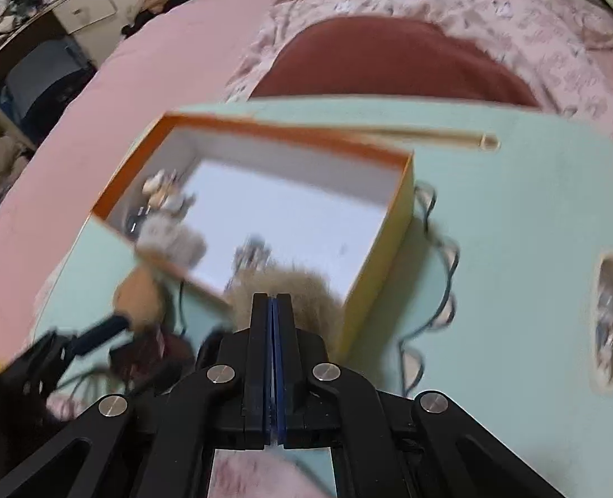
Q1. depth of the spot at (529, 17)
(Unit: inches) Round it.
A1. 18

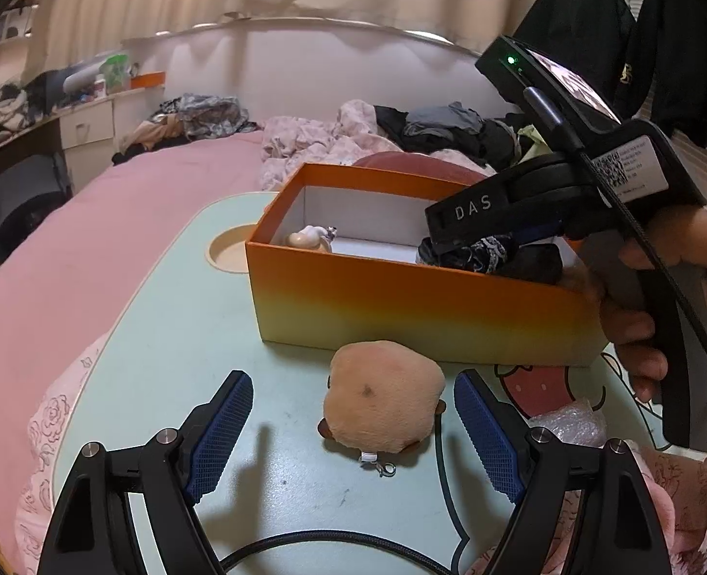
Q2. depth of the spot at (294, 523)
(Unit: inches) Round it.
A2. 4

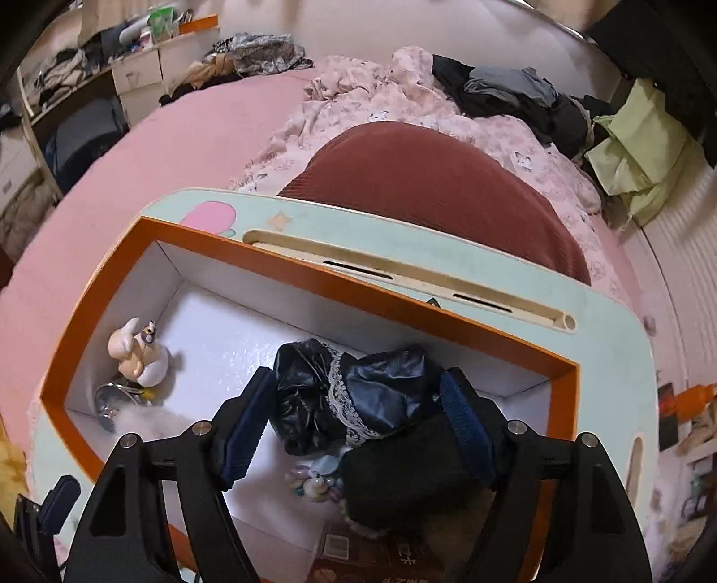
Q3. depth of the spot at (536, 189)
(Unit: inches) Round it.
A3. 18

